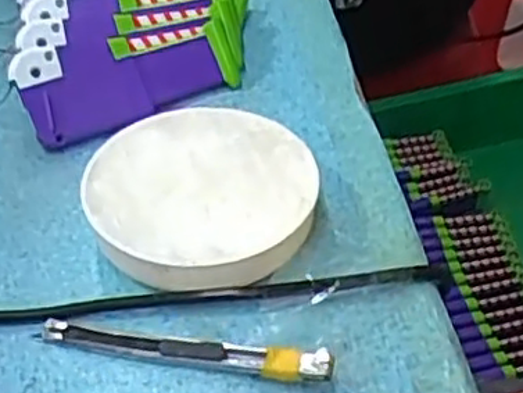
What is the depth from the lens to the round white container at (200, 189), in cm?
39.5
